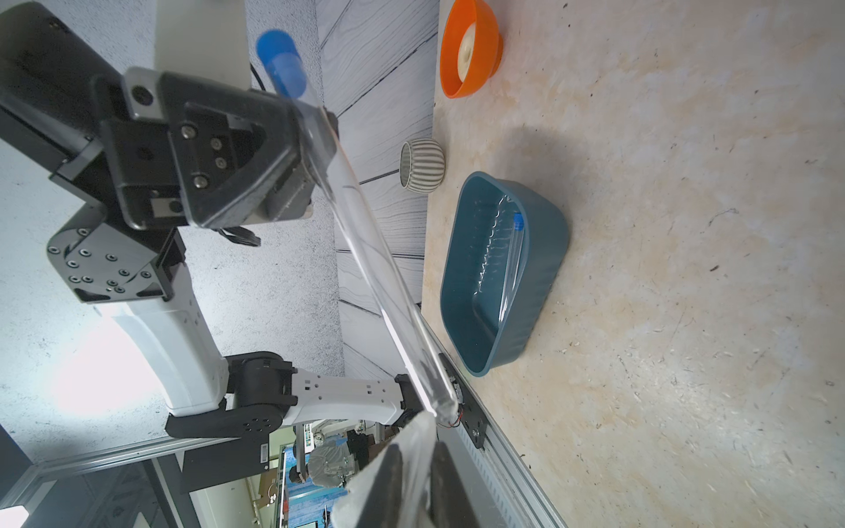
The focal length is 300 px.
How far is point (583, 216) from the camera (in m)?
0.300
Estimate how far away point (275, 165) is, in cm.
12.1
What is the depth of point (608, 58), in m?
0.262
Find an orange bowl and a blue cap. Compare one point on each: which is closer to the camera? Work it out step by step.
Orange bowl: pixel (473, 83), depth ≈ 39.6 cm
Blue cap: pixel (277, 52), depth ≈ 11.6 cm
Compare the depths: 11.6 < 39.6
Closer to the camera: blue cap
